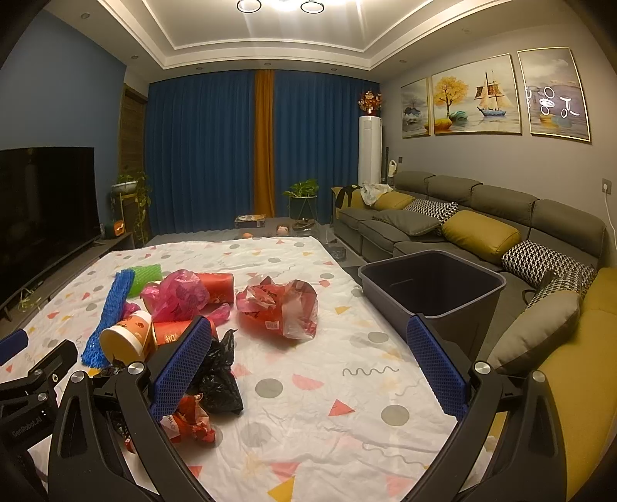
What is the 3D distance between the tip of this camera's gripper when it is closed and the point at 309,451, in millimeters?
155

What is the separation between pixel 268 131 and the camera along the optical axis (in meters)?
2.96

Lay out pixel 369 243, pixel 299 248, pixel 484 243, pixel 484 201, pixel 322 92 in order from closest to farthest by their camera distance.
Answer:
pixel 299 248, pixel 484 243, pixel 484 201, pixel 369 243, pixel 322 92

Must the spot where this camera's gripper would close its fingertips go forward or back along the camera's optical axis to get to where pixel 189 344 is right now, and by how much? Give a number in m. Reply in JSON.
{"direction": "back", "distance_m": 0.045}

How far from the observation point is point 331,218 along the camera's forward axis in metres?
3.46

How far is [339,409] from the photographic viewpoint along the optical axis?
0.708ft

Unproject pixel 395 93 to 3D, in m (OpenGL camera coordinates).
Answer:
(1.249, 2.266, -2.662)

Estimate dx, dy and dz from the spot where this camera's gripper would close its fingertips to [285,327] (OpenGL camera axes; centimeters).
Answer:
(-3.1, -6.7, -19.3)

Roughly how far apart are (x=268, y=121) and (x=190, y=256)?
295.0cm

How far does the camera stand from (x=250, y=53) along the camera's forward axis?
2.18 meters

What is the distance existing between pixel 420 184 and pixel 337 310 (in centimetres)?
238.8

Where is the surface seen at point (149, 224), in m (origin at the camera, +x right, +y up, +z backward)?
(-2.263, 0.411, -2.870)

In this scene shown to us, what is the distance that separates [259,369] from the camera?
0.877 ft

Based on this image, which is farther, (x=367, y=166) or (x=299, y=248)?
(x=367, y=166)

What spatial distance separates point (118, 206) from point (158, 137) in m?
1.42

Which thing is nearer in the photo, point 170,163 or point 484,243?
point 484,243

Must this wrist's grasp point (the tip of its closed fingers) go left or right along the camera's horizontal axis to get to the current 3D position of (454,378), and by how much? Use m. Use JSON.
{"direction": "right", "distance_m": 0.049}

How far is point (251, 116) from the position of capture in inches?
111.71

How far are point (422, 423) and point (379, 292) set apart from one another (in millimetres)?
217

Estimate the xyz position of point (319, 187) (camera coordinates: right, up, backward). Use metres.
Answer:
(0.181, 0.957, -3.393)

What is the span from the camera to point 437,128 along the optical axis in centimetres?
208.7

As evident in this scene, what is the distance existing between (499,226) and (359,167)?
2375 millimetres

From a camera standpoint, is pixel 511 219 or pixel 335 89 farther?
pixel 335 89

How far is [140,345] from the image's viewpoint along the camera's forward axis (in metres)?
0.23

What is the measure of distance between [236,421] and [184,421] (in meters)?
0.06

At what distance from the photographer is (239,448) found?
16.4 cm

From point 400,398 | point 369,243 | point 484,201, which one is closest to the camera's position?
point 400,398
